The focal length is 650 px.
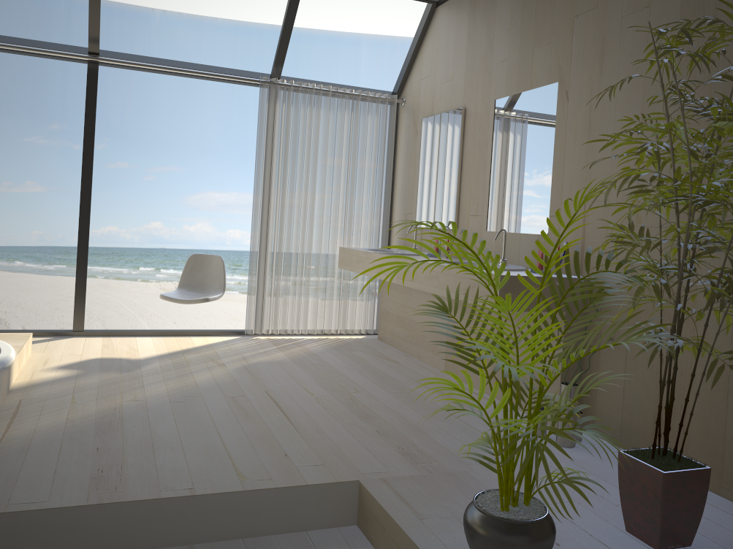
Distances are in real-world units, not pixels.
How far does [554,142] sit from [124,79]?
1294 centimetres

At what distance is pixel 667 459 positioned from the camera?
2171mm

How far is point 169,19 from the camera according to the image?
14.4m

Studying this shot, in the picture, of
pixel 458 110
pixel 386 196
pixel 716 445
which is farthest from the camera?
pixel 386 196

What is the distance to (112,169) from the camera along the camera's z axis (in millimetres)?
14315

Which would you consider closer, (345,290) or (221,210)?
(345,290)

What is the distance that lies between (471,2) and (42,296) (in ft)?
40.9

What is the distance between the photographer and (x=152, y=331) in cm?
507

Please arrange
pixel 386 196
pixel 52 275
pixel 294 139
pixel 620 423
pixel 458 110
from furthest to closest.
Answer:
1. pixel 52 275
2. pixel 386 196
3. pixel 294 139
4. pixel 458 110
5. pixel 620 423

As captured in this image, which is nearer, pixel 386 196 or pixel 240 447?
pixel 240 447

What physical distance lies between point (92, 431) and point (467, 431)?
1720 millimetres

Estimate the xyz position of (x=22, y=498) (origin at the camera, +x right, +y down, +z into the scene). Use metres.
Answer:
(-1.14, 0.74, 2.20)

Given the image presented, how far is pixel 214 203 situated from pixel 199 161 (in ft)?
3.36

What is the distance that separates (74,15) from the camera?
13652mm

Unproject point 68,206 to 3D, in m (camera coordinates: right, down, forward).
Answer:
(-6.49, -1.47, 14.02)

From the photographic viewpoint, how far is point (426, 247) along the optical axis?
190cm

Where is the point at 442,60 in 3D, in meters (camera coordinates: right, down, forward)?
(0.58, -1.64, 4.87)

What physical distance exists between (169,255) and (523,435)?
14.2m

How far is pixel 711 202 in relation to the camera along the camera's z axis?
1.99 m

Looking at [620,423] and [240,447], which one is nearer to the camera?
[240,447]

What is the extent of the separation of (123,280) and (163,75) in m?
4.75

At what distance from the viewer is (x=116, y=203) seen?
14416mm

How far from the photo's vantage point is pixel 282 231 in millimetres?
5245
